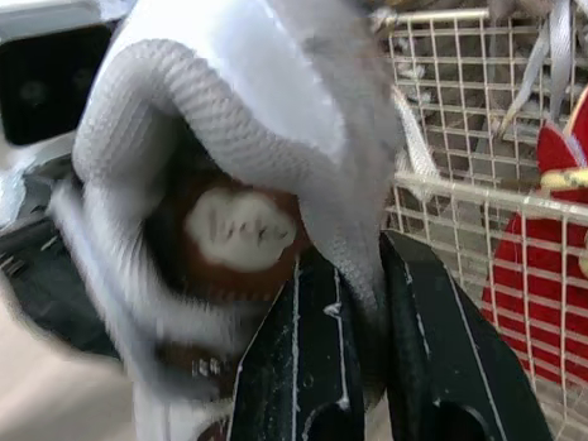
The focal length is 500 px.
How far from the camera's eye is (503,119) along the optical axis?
8.82 inches

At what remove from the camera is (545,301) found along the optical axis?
18.4 cm

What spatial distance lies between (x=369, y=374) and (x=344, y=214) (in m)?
0.026

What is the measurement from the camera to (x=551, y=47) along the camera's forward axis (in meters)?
0.172

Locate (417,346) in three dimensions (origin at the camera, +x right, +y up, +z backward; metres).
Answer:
(0.016, -0.016, -0.063)

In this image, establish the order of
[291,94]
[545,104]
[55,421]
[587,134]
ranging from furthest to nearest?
[55,421]
[545,104]
[587,134]
[291,94]

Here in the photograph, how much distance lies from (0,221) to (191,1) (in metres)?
0.140

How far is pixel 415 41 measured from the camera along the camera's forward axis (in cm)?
23.7

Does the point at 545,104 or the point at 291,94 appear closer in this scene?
the point at 291,94

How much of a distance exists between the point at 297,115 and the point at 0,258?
0.404 ft

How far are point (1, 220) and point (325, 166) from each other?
0.152 m

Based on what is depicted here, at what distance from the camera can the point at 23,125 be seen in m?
0.158

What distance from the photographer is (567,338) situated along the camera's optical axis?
0.190 meters

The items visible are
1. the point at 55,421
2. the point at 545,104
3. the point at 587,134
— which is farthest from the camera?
the point at 55,421

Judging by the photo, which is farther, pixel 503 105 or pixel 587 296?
pixel 503 105

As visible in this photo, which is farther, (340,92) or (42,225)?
(42,225)

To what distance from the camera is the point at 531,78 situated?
0.625 feet

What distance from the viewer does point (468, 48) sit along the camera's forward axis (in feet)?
0.724

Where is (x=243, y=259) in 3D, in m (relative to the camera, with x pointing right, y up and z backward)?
(-0.010, -0.007, -0.095)

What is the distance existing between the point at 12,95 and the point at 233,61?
0.381 ft

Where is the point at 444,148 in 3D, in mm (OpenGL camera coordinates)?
(78, 37, -251)

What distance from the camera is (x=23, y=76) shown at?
0.486ft
